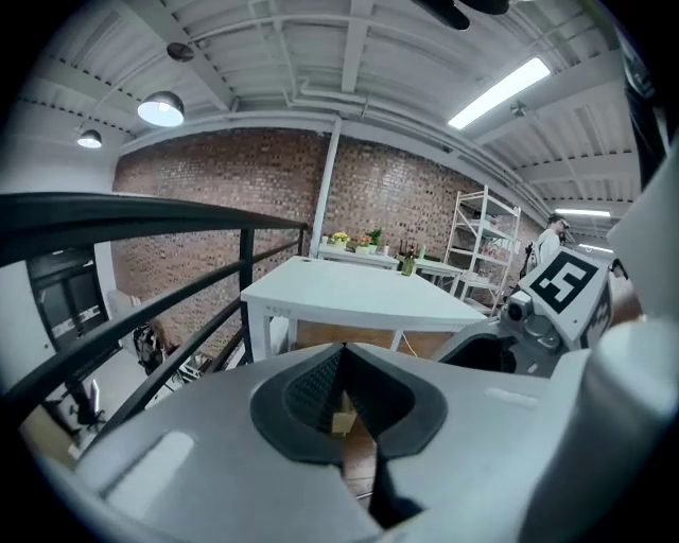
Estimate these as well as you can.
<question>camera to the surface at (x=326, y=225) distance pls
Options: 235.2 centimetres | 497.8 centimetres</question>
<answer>235.2 centimetres</answer>
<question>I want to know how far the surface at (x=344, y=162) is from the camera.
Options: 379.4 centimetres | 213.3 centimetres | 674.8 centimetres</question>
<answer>213.3 centimetres</answer>
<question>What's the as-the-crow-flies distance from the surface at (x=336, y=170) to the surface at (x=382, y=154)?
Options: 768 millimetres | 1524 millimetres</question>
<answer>768 millimetres</answer>
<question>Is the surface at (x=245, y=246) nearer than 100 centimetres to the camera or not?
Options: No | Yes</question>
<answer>Yes</answer>
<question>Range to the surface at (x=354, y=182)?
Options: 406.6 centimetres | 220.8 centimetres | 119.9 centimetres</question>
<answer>220.8 centimetres</answer>
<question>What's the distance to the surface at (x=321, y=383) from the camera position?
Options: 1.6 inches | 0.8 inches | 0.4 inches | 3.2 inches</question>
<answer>3.2 inches</answer>
